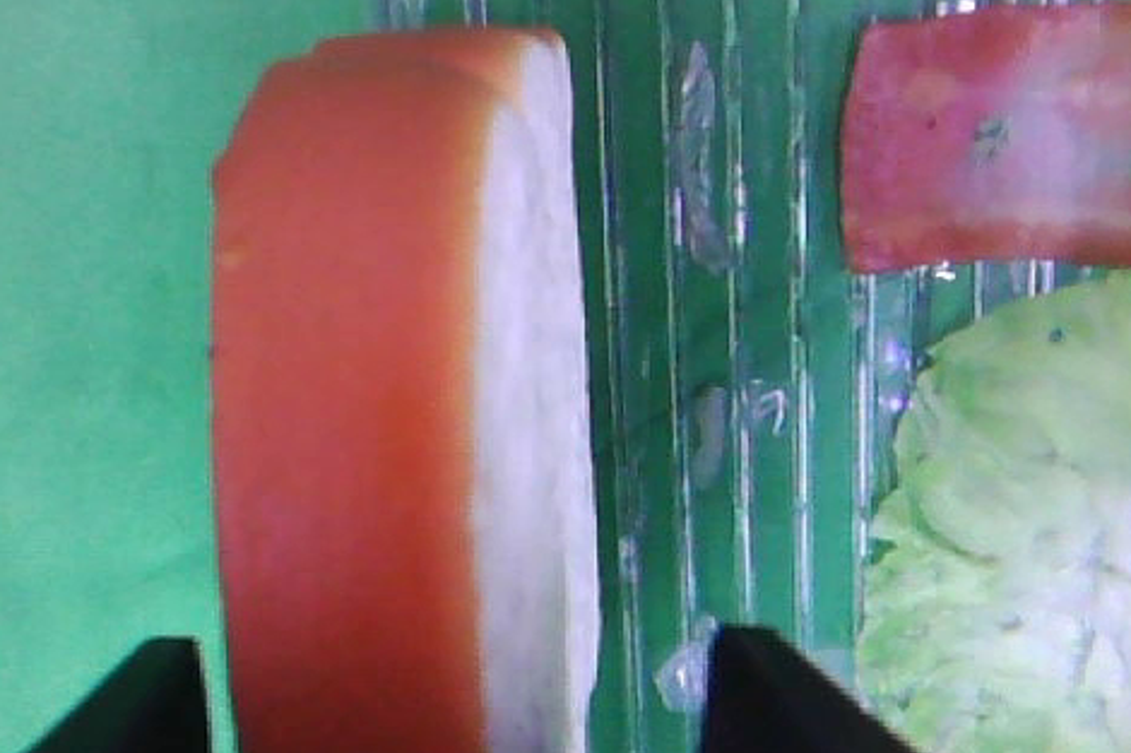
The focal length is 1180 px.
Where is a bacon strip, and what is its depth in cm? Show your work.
Location: (1033, 133)
Endpoints: (1030, 6), (1035, 259)
Apparent size = √((1035 - 1030)² + (259 - 6)²) = 253 px
Real size ≈ 4.3 cm
Distance from the camera = focal length × real size / apparent size = 1180 × 4.3 / 253 = 20.1 cm
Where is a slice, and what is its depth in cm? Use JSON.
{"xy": [407, 530], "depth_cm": 7.7}
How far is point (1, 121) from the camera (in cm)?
20.2
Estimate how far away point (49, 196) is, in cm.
20.5
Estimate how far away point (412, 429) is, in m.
0.077
